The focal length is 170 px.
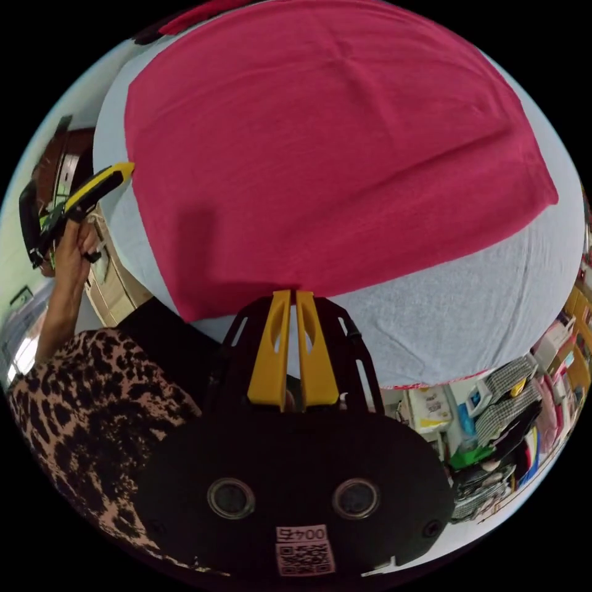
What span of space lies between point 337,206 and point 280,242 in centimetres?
7.2

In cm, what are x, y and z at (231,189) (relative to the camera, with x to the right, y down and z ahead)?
(-6.9, -12.6, 16.2)

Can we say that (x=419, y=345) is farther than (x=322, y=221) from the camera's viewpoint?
Yes

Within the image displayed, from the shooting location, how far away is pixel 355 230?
15.9cm

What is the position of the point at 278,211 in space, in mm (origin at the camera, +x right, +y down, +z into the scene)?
(-15, -93, 166)

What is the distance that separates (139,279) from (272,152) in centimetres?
34.7

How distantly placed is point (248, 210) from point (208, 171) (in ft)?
0.24

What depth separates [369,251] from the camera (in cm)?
16.6

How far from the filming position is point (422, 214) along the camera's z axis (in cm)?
13.2

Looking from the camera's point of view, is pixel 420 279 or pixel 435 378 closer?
pixel 420 279

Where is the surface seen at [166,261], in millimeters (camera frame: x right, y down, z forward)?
(-205, -65, 230)

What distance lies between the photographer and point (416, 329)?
0.663 ft

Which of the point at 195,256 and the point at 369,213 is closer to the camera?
the point at 369,213

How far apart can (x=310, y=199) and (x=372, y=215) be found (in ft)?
0.21

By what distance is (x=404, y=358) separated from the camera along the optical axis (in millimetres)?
230

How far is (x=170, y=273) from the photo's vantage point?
9.43 inches

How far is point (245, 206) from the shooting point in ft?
0.56

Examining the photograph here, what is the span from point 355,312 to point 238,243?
0.17 meters

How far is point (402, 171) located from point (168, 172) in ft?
0.94

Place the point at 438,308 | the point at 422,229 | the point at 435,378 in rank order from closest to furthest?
the point at 422,229 → the point at 438,308 → the point at 435,378

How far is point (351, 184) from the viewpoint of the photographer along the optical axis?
0.14m

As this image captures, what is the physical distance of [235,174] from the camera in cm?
15.2

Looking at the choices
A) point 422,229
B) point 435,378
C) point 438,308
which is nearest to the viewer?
point 422,229
